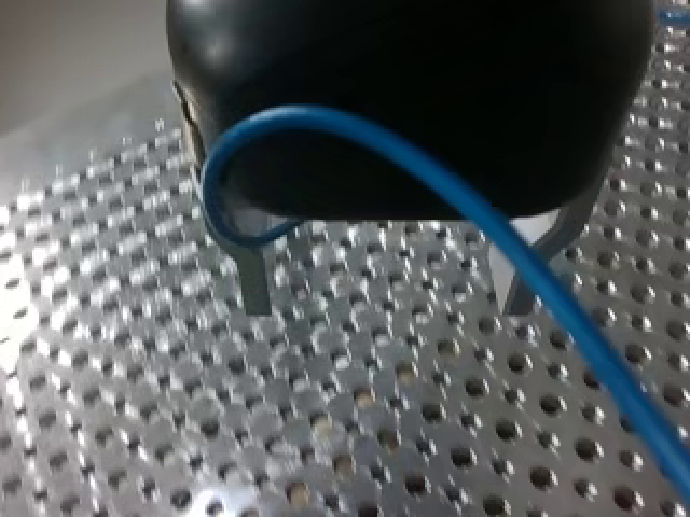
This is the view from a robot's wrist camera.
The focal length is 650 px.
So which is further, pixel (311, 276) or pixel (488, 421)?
pixel (311, 276)
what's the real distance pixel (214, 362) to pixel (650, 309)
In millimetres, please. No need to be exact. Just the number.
182
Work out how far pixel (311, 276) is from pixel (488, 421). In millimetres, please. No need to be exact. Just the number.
101
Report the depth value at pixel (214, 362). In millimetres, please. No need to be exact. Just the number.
282
